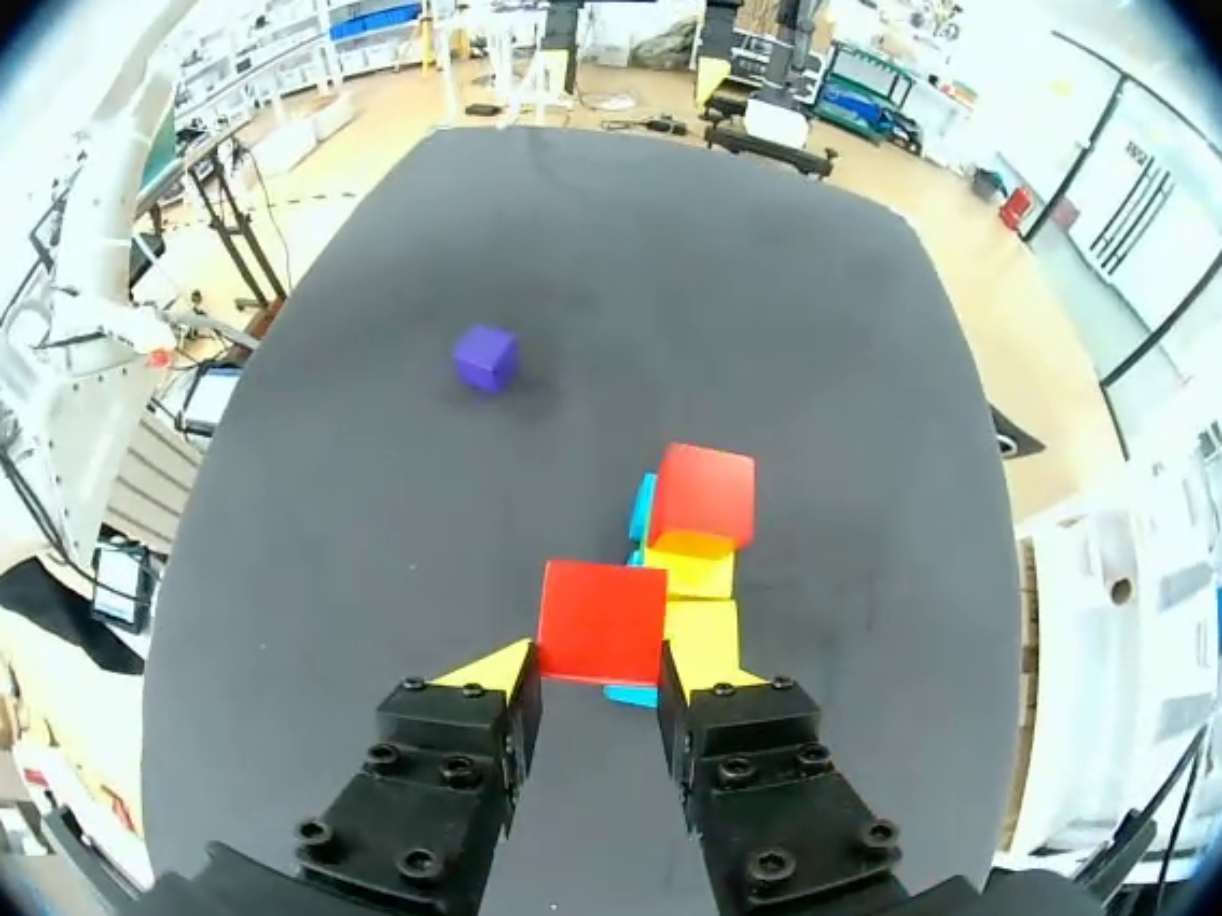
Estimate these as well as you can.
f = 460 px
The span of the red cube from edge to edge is thirty millimetres.
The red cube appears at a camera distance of one hundred seven millimetres.
